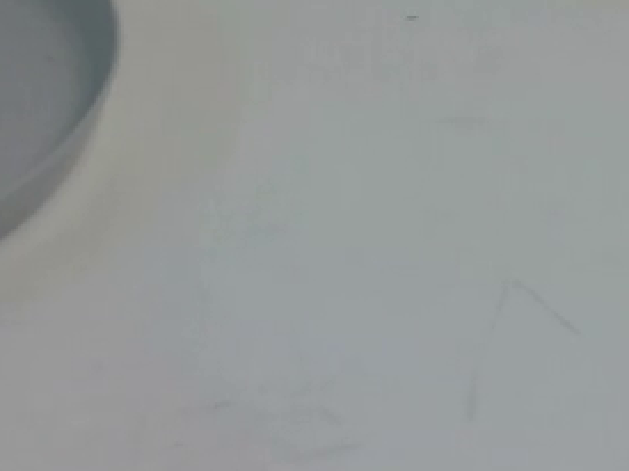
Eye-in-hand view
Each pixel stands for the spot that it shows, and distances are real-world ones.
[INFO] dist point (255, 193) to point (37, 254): 5.9 cm
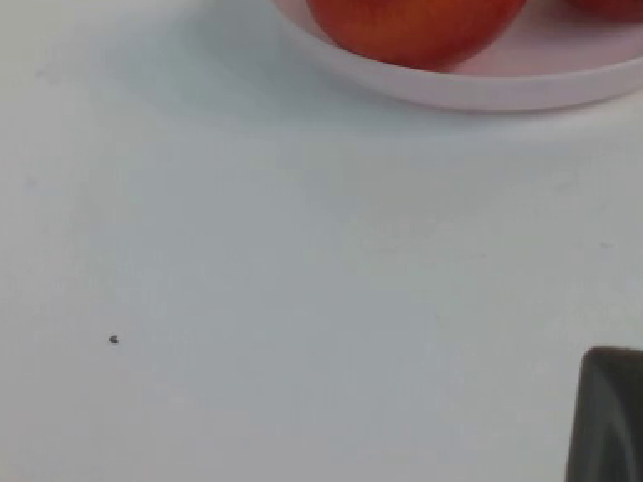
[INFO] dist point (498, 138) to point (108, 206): 13.1 cm
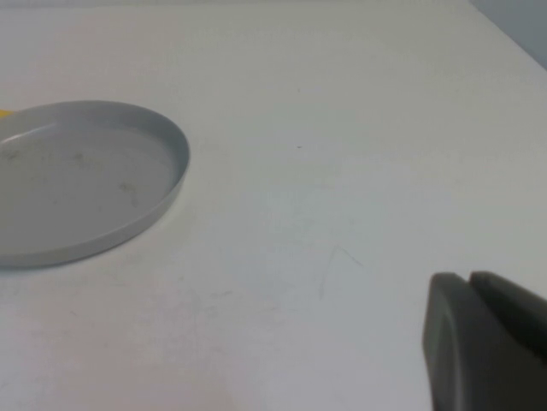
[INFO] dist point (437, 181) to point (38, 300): 29.2 cm
